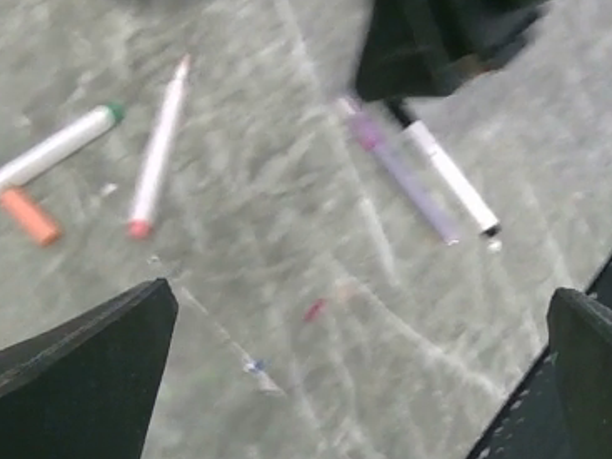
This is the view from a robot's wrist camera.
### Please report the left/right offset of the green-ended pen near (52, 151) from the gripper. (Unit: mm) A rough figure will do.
Left 169 mm

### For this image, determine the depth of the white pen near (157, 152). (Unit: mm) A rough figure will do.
Around 359 mm

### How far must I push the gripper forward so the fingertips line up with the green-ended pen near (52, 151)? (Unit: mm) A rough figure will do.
Around 159 mm

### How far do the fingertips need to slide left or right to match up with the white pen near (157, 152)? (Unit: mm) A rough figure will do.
Left 122 mm

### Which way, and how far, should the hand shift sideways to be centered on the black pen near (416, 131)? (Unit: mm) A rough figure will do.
Right 22 mm

